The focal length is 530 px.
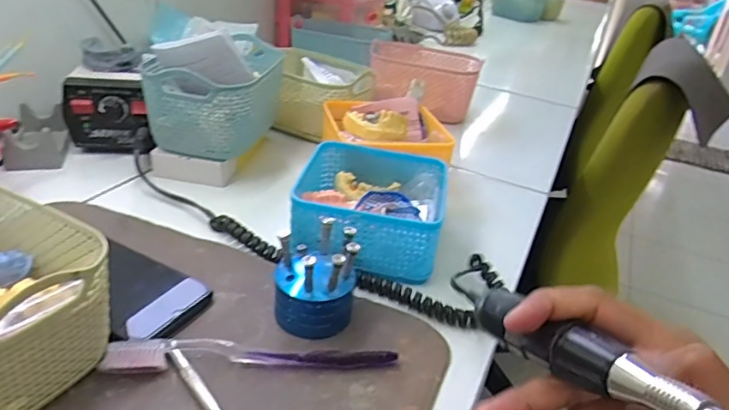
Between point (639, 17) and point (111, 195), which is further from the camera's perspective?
point (639, 17)

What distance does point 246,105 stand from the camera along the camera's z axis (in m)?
0.52

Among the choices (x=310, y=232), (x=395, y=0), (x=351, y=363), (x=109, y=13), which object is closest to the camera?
(x=351, y=363)

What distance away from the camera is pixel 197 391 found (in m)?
0.32

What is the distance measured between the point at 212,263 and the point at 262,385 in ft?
0.44

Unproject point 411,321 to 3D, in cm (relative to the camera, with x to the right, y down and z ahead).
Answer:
(3.6, 9.0, 40.6)

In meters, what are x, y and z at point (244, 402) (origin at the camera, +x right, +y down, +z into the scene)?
(-0.074, 0.121, 0.323)

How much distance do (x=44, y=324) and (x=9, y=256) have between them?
0.10 m

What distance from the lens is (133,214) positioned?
0.50 m

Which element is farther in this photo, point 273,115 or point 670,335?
point 273,115

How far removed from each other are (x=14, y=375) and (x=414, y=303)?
265 mm

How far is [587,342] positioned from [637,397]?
1.28 inches

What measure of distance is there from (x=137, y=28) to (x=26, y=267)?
47.6 centimetres

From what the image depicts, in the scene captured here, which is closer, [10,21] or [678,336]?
[678,336]

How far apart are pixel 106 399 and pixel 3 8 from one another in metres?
0.57

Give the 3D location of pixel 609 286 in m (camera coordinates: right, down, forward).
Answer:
(0.577, 0.191, 1.236)

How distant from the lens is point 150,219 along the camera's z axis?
0.49m

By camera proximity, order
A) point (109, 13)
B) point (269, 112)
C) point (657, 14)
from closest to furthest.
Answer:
point (269, 112) < point (109, 13) < point (657, 14)

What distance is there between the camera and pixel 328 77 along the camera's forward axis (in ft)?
2.39

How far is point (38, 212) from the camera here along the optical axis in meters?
0.34

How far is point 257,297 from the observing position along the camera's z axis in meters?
0.41

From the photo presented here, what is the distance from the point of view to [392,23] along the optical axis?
4.145ft

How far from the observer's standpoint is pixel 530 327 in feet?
0.79
